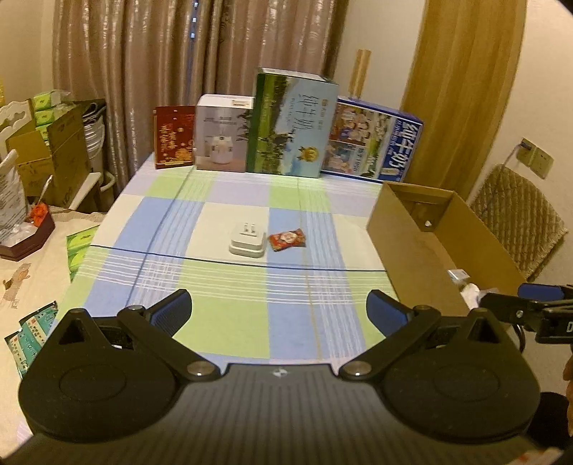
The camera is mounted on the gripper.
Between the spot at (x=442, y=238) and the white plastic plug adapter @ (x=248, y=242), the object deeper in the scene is the spot at (x=442, y=238).
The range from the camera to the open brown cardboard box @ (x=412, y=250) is 40.1 cm.
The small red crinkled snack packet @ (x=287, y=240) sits 49.7 cm from the camera.
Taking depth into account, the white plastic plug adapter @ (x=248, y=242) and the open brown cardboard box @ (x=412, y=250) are 27.8 cm apart.
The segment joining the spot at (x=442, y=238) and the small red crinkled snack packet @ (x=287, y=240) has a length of 39.7 cm.
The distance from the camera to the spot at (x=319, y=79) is 56.2 cm.
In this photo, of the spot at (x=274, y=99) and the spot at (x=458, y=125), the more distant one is the spot at (x=458, y=125).
